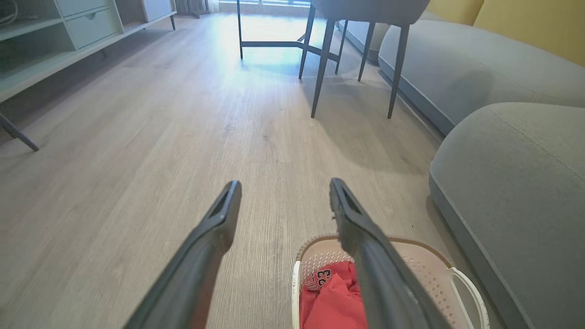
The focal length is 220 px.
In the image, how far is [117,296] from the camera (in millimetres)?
464

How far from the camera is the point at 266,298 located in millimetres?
478

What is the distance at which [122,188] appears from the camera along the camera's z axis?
2.320 feet

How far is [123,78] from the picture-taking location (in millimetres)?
1345

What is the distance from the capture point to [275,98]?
1.217 meters

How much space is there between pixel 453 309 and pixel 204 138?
2.984 feet

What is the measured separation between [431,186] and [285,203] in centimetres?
44.0

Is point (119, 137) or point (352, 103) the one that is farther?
point (352, 103)

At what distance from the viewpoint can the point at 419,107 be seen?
3.687 feet

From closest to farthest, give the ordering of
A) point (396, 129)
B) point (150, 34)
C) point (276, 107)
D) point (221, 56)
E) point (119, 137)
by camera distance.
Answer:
point (119, 137), point (396, 129), point (276, 107), point (221, 56), point (150, 34)

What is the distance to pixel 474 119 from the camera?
0.530 metres

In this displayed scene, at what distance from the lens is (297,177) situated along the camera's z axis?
0.774 meters

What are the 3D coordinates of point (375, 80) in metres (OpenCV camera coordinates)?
(0.570, -0.518, 1.500)

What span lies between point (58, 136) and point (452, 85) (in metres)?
1.664

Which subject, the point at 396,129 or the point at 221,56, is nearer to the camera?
the point at 396,129

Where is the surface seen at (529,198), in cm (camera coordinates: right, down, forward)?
(43.1, 7.6, 38.1)

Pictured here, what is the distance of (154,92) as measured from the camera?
1.214 m

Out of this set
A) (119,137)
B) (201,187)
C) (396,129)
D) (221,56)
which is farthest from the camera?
(221,56)

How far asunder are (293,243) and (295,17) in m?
3.106

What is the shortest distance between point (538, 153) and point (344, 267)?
425 mm

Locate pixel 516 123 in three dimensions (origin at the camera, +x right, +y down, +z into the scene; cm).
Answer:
(47.2, -7.0, 44.8)

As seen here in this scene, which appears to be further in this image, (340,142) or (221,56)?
(221,56)

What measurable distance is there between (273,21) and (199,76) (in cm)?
168.7
